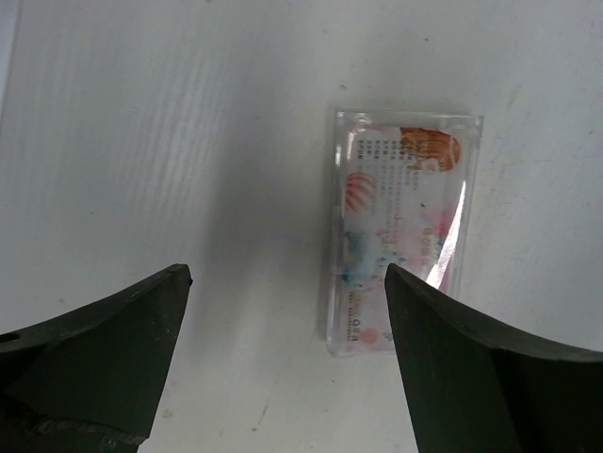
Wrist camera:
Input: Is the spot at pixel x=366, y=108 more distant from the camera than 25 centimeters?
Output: no
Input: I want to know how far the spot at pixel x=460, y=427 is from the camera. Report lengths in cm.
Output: 8.0
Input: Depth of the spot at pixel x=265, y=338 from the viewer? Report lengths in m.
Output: 0.190
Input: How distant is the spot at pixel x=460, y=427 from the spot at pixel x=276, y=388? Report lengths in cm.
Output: 13.4
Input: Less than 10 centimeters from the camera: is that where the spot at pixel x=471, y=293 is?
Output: no
